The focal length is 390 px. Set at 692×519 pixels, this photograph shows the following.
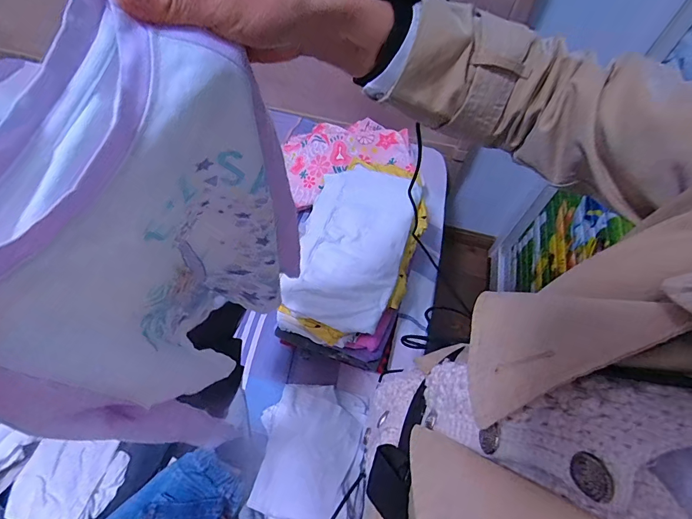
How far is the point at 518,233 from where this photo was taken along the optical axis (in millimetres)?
1442

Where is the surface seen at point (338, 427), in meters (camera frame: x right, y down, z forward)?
(-0.014, 0.305, 0.708)

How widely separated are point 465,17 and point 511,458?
303 millimetres

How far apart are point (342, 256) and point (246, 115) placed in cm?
49.4

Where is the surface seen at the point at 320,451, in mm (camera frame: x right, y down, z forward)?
(-44, 339, 688)

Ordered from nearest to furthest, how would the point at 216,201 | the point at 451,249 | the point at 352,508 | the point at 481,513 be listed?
the point at 481,513 → the point at 216,201 → the point at 352,508 → the point at 451,249

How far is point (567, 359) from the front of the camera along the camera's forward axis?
214 millimetres

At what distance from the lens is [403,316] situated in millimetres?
902

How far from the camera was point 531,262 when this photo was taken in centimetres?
126.9

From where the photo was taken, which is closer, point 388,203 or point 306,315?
point 306,315

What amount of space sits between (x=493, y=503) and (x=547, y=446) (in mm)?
43

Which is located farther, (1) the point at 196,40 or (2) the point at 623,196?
(2) the point at 623,196

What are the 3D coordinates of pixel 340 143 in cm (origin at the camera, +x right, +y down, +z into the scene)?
(-1.4, -29.2, 98.7)

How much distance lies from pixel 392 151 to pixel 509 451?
86.1 centimetres

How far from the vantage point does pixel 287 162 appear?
1.033 metres

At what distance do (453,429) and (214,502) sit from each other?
1.584 ft

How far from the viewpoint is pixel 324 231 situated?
77.1cm

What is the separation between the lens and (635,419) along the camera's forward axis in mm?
182

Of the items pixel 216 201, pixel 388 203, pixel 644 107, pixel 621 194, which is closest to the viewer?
pixel 644 107

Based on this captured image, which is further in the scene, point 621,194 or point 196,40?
point 621,194

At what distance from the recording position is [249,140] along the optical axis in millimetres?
292

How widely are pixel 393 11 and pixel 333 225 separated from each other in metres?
0.528

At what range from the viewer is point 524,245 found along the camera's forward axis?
54.18 inches
